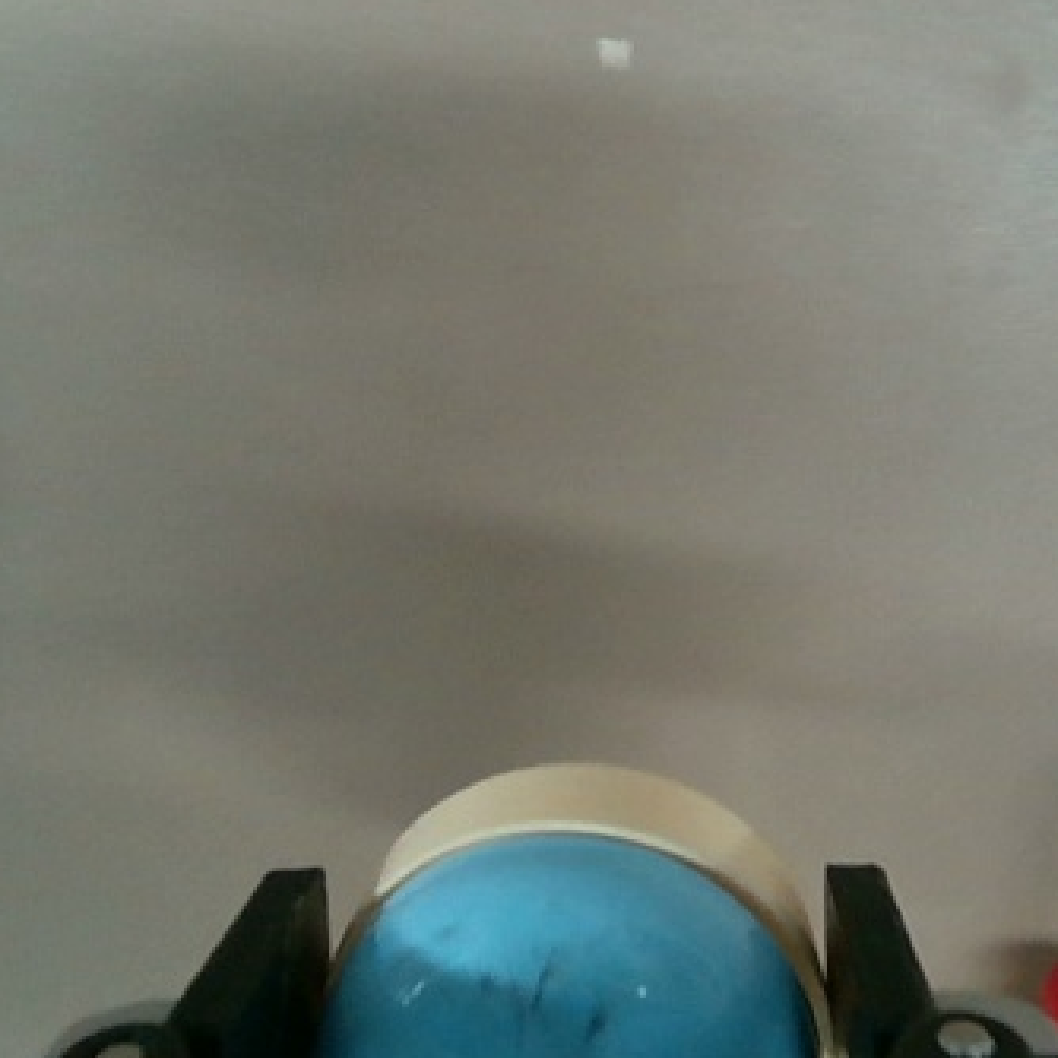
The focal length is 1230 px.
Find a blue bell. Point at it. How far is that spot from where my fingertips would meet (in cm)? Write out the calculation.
Where the fingertips would meet: pixel (573, 916), depth ≈ 16.4 cm
Blue bell: pixel (555, 1005), depth ≈ 12.3 cm
Ahead = object depth − fingertip depth = 12.3 − 16.4 = -4.1 cm
Right of the fingertips ≈ 0.1 cm
Down from the fingertips ≈ -0.6 cm
Distance = √(ahead² + right² + down²) = √((-4.1)² + 0.1² + (-0.6)²) = 4.1 cm
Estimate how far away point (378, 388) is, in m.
0.241
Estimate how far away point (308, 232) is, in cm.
23.5
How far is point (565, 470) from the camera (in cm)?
24.2
